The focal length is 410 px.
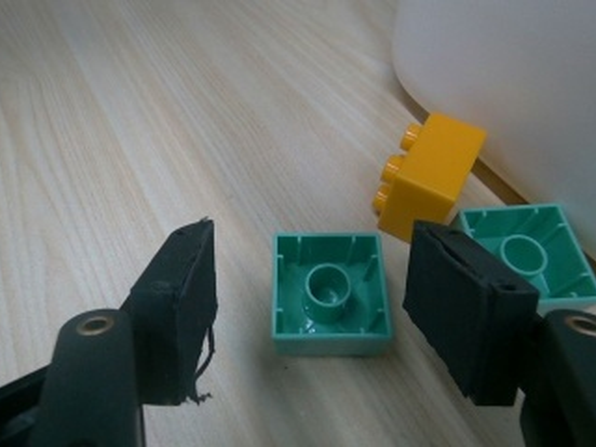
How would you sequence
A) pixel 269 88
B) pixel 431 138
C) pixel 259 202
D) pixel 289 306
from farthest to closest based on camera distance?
1. pixel 269 88
2. pixel 259 202
3. pixel 431 138
4. pixel 289 306

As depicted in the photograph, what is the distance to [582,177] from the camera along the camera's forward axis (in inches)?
4.76

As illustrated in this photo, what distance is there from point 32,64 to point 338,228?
0.173 metres

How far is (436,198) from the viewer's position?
12.0 cm

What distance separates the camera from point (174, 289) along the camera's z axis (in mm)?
68

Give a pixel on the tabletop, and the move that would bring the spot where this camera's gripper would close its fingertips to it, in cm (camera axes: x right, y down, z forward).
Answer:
(51, 140), offset (-10.9, -4.2, 5.5)

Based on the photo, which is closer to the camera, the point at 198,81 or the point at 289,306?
the point at 289,306

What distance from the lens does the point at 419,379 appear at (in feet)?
0.402

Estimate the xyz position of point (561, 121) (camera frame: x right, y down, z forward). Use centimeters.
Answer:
(7.5, -2.9, 11.8)

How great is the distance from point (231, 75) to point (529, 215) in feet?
0.452

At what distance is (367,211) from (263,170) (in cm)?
4.4

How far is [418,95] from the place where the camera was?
0.164 metres

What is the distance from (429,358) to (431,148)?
0.065 meters

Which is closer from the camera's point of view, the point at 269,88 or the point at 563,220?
the point at 563,220

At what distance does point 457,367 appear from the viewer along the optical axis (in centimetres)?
7.8

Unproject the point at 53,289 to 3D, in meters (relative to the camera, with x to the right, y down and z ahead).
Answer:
(-0.084, 0.023, 0.134)

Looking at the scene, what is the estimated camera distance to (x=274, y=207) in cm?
15.3

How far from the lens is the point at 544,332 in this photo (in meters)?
0.067
